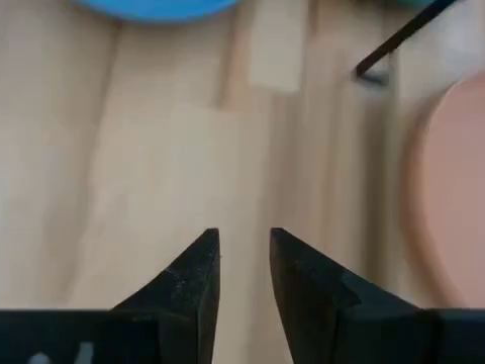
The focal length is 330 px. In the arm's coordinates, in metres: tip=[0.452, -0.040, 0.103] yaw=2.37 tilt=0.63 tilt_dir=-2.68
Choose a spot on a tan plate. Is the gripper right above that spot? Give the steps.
Tan plate: pixel (474, 176)
Where the gripper would land: (196, 249)
Gap right in the image ~ 0.163 m
Gap up in the image ~ 0.043 m
Image right, in the arm's axes = (cos(yaw), sin(yaw)) = (cos(2.37), sin(2.37)) = (-0.717, 0.697)
Image up, in the arm's axes = (-sin(yaw), cos(yaw)) = (-0.697, -0.717)
Move = gap right * image right + gap up * image up = 0.163 * (-0.717, 0.697) + 0.043 * (-0.697, -0.717) = (-0.147, 0.083) m
Target = tip + move = (0.452, -0.040) + (-0.147, 0.083) = (0.305, 0.043) m
Length of the move = sqrt((-0.147)**2 + 0.083**2) = 0.169 m
Lined up (within 0.02 m)? 0.169 >= 0.02, so no
